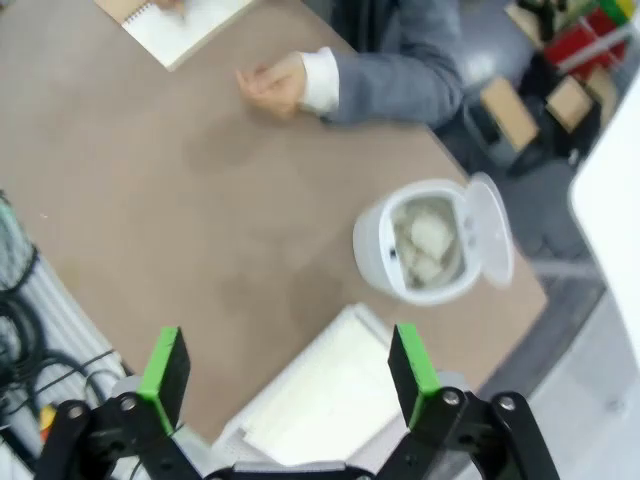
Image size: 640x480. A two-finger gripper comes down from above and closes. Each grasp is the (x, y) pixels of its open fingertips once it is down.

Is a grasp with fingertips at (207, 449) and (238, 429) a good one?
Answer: No

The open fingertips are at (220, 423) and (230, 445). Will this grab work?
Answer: No

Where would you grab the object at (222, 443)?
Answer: [[211, 432], [235, 442]]

